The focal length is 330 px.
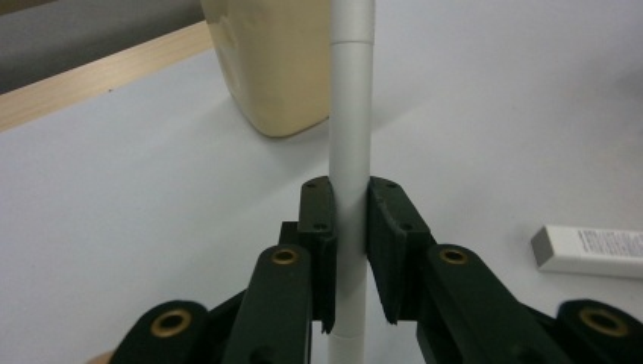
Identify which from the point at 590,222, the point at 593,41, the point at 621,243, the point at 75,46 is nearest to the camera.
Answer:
the point at 621,243

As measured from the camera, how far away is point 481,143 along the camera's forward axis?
24.1 centimetres

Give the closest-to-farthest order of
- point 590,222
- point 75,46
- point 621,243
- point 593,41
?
point 621,243 < point 590,222 < point 593,41 < point 75,46

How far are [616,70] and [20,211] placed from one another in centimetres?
47.9

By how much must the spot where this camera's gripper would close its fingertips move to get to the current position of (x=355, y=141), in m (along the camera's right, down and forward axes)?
(0.000, -0.019, -0.021)

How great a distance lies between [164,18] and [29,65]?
65.8 centimetres

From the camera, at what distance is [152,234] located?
0.199 meters

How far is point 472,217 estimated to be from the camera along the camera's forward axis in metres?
0.202

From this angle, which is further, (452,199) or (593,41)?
(593,41)

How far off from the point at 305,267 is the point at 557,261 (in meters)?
0.164

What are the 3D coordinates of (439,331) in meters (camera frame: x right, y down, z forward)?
(0.025, 0.031, 0.069)

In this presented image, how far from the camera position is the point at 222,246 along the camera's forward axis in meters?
0.193

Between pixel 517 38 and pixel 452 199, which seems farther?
pixel 517 38

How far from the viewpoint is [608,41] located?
31.9cm

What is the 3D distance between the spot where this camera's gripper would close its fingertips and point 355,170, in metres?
0.021

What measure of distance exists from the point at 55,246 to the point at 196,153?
3.94 inches

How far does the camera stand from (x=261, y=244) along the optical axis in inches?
7.60

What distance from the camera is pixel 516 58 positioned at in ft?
1.011

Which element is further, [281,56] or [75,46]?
[75,46]

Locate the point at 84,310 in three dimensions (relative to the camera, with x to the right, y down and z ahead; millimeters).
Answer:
(-125, 67, 172)

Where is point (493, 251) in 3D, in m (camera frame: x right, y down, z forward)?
(0.099, 0.039, 0.188)

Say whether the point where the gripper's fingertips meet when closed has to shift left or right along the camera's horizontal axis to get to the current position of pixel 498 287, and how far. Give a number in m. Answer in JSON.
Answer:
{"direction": "right", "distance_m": 0.023}

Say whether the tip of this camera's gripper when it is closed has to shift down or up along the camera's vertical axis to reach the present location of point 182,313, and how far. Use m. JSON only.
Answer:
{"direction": "down", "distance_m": 0.016}

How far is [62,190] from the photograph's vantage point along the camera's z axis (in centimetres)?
22.0

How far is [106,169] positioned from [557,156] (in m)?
0.319

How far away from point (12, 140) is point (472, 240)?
13.24 inches

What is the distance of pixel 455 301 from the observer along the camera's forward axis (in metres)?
0.058
